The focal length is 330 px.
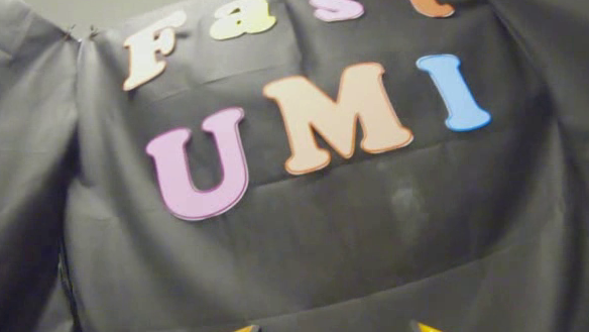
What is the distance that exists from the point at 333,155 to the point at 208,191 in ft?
1.061

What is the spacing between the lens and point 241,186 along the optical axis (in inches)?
31.18

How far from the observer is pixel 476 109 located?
0.822 m

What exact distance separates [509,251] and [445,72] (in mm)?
614

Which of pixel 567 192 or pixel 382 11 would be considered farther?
pixel 382 11

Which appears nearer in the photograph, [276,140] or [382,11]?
[276,140]

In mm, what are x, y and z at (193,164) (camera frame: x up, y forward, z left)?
(8, 837, 265)

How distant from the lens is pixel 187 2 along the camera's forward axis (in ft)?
3.421

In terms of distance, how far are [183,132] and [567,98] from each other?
3.930 feet

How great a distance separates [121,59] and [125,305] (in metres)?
0.898

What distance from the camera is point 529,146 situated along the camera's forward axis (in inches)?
30.78

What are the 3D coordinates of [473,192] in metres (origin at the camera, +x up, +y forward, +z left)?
(-0.067, 0.732, -0.442)

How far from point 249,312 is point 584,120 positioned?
116.2cm

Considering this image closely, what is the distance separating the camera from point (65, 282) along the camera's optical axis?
733mm

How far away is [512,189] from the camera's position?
2.404 ft

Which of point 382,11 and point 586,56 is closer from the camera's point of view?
point 586,56

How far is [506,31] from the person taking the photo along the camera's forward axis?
0.980m

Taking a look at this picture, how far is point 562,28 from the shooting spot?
74.6cm

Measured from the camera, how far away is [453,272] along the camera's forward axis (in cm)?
67.2

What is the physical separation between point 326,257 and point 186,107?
23.72 inches

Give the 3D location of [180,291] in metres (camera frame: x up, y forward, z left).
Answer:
(-0.335, 0.717, 0.289)
